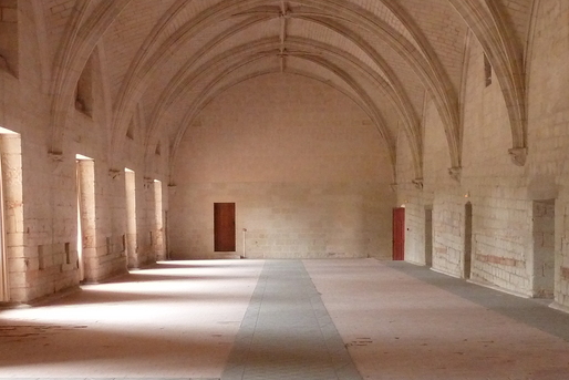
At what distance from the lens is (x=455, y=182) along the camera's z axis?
20528 millimetres

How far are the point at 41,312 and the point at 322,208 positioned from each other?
58.7 feet

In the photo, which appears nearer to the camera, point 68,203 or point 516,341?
point 516,341

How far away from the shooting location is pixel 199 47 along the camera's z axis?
24.5 meters

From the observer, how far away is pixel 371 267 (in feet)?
77.1

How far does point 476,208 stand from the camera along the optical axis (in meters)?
18.3

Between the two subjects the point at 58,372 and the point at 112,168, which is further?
the point at 112,168

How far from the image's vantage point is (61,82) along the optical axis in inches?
593

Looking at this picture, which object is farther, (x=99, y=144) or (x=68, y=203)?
(x=99, y=144)

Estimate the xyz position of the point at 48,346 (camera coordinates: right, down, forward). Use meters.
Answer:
(-2.69, 1.77, 8.94)

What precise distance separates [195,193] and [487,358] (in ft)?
72.9

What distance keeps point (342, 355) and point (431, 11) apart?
1254 centimetres

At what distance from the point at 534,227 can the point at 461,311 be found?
282 cm

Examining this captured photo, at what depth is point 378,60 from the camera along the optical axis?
24402mm

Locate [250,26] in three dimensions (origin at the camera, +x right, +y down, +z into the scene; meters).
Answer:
(-1.03, -4.82, 24.38)

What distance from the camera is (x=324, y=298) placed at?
14.2 m

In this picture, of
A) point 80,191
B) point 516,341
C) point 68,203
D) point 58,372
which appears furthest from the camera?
point 80,191

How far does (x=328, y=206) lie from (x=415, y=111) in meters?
5.72

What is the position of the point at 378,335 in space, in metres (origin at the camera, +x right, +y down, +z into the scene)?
(1.12, 1.75, 9.63)

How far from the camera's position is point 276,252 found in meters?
29.3

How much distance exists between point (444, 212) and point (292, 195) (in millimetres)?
8488

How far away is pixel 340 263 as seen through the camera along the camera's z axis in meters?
25.4

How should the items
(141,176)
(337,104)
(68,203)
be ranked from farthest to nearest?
(337,104), (141,176), (68,203)
